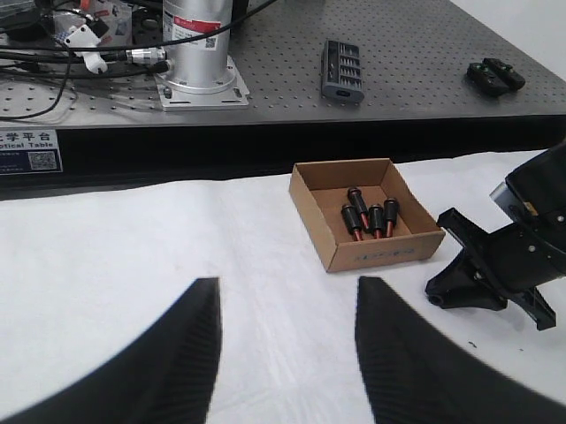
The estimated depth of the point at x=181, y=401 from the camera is 0.080 m.
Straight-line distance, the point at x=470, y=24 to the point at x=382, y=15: 0.243 m.
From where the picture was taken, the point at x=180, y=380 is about 0.080 m away.
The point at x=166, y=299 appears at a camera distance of 0.457 m.
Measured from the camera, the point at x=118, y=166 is 0.605 m away.
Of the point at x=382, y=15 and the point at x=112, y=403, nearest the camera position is the point at x=112, y=403.
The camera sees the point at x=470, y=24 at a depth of 1.112 m.
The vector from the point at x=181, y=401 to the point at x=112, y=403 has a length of 0.020 m.
